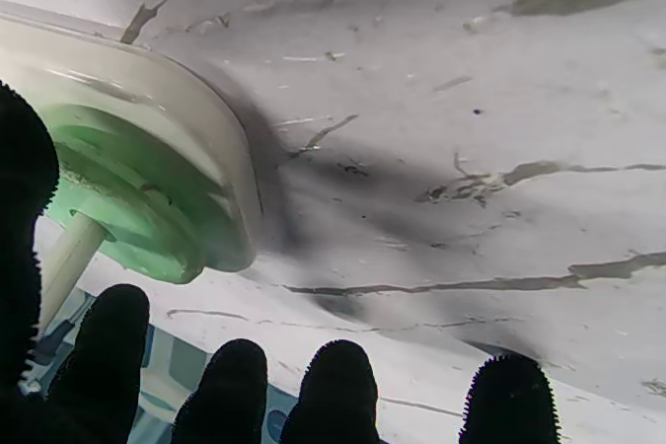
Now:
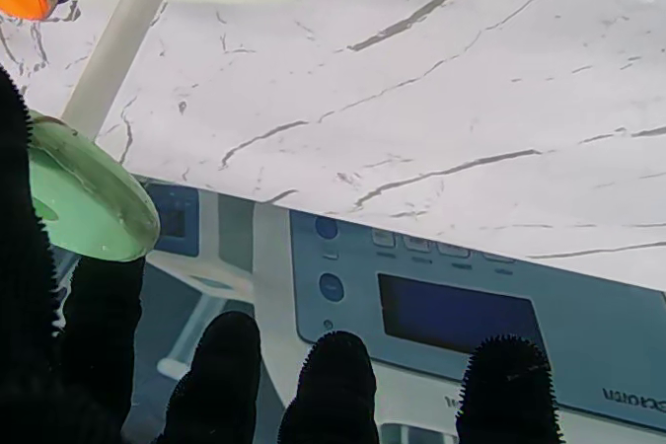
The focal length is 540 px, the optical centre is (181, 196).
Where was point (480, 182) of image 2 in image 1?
[421, 420]
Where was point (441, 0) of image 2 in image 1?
[377, 289]
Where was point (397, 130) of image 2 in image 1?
hidden
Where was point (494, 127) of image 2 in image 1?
[435, 390]
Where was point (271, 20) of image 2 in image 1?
hidden
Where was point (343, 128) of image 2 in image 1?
[282, 336]
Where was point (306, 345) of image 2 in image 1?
out of view
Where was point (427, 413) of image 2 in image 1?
out of view
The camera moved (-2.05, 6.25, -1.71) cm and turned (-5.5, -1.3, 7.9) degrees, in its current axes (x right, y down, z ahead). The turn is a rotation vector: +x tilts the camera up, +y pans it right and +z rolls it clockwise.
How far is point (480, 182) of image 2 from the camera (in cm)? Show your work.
In image 1: (421, 420)
Lens distortion: small
With the camera's turn undone = (421, 420) rotated by (5.5, 1.3, -7.9) degrees = (453, 329)
Shift in y = 329 − 182 = 147 px
Pixels from centre = 329 − 196 = 133 px
Depth = (focal length × move down − pixels from centre × move ahead) / shift = (540 × 6.25 − 133 × (-1.71)) / 147 = (3375 − (-227.43)) / 147 = 3602.43 / 147 = 24.5 cm
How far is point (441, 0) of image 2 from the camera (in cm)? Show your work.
In image 1: (377, 289)
Lens distortion: small
With the camera's turn undone = (377, 289) rotated by (5.5, 1.3, -7.9) degrees = (396, 209)
Shift in y = 209 − 0 = 209 px
Pixels from centre = 209 − 196 = 13 px
Depth = (focal length × move down − pixels from centre × move ahead) / shift = (540 × 6.25 − 13 × (-1.71)) / 209 = (3375 − (-22.23)) / 209 = 3397.23 / 209 = 16.3 cm
